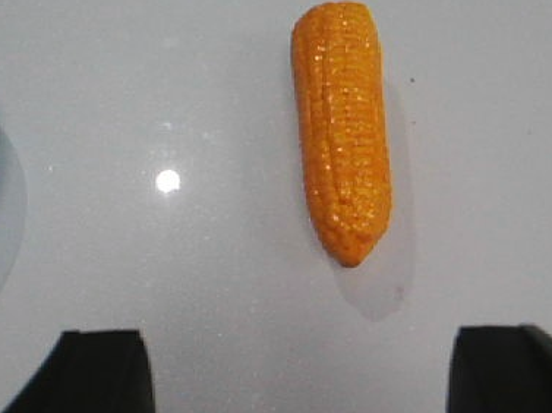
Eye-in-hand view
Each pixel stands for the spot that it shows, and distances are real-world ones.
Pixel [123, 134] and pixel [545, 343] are 0.302 m apart.
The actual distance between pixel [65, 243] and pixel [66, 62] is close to 0.113 m.
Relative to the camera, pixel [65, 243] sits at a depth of 0.347 m.
